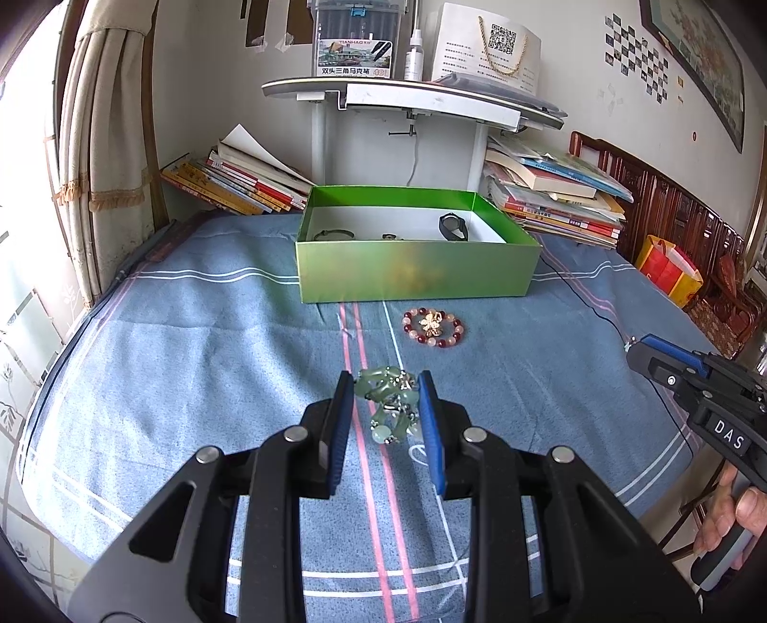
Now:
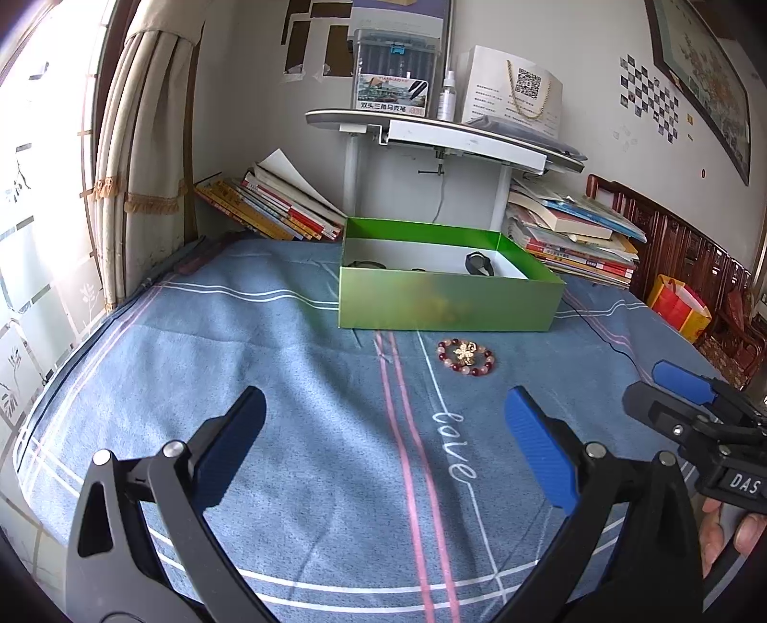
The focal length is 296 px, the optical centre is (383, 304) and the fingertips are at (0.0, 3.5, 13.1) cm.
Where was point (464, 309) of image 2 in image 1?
[434, 277]
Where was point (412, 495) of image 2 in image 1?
[368, 479]
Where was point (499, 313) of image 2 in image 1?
[471, 278]
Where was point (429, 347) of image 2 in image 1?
[395, 319]
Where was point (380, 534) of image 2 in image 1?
[337, 518]
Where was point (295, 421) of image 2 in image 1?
[257, 405]
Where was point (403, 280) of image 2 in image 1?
[367, 250]
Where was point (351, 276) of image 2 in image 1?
[310, 250]
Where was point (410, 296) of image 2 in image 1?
[374, 266]
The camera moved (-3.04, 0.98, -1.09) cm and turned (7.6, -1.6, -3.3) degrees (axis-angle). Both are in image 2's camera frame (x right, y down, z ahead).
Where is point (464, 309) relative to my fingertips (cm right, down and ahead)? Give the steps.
Same point in image 1: (434, 277)
Lens distortion: too large to triangulate
Depth by eye ~ 31.9 cm
Right of the camera ~ 9.0 cm
Down from the camera ~ 0.6 cm
Offset = (right, down, depth) - fingertips = (9.0, 0.6, 31.9) - (0.0, 3.5, 13.1) = (9.0, -2.9, 18.8) cm
If I closed now, would that point be between the fingertips? no
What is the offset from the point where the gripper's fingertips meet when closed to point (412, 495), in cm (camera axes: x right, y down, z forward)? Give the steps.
Same point in image 1: (368, 479)
Lens distortion: too large to triangulate
Depth by eye ~ 16.2 cm
Right of the camera ~ 1.9 cm
Down from the camera ~ 12.5 cm
Offset = (right, down, depth) - fingertips = (1.9, 12.5, 16.2) - (0.0, 3.5, 13.1) = (1.9, 9.0, 3.1) cm
If I closed now, would that point be between the fingertips? no
